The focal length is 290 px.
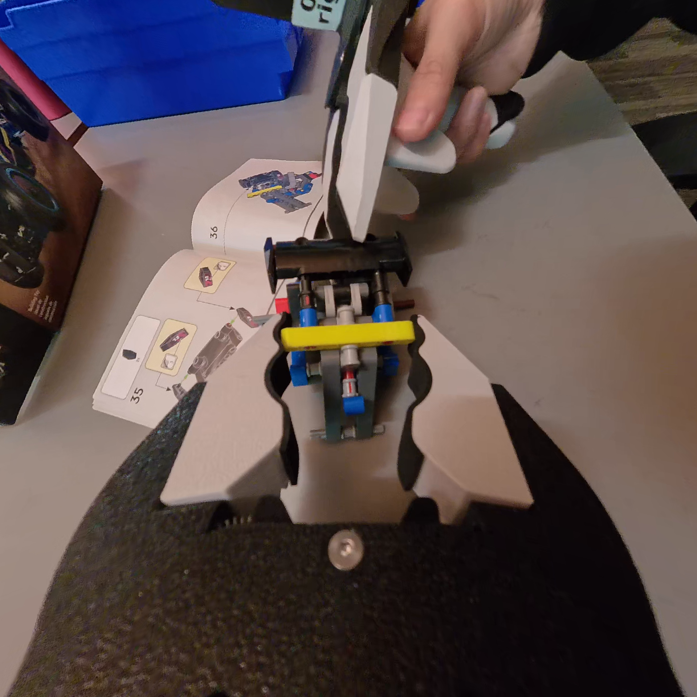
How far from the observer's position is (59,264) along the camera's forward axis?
232mm

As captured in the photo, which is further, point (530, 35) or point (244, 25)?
point (244, 25)

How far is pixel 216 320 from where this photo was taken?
0.625 feet

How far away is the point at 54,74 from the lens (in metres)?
0.32

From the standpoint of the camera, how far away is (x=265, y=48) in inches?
11.72

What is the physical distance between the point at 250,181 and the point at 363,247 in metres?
0.18

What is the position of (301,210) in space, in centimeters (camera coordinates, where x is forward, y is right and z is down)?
(22.6, -3.6, -10.6)

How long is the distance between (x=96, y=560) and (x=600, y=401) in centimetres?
20.1

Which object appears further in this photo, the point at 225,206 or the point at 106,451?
the point at 225,206

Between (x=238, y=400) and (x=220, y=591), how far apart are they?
0.05 meters

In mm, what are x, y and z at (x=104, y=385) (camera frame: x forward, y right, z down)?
(190, -158, 24)

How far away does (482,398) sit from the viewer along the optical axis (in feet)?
0.28

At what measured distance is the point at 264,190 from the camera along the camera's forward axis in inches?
9.72

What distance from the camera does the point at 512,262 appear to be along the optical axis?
197 millimetres

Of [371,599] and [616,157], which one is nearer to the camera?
[371,599]

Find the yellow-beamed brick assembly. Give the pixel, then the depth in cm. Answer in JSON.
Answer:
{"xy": [341, 362], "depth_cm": 12.1}

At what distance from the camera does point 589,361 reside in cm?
16.1

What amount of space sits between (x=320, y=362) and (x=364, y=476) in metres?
0.06
